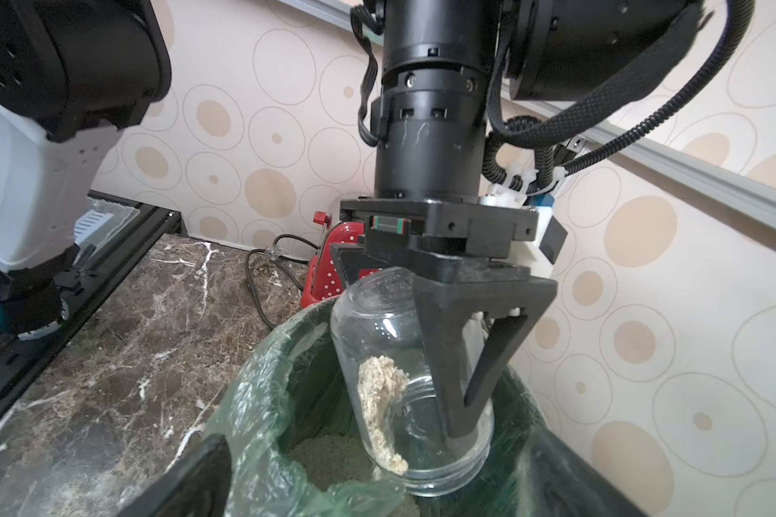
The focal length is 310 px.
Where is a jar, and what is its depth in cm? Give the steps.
Location: (435, 461)
Opposite edges: (345, 290), (464, 484)
Apparent span = √((464 − 345)² + (484 − 290)²) = 228 px
Physical span ≈ 11.9 cm
Distance = focal length × physical span ÷ apparent span = 310 × 11.9 ÷ 228 = 16.2 cm
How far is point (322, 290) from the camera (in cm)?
53.7
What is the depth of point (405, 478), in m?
0.167
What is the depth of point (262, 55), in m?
0.512
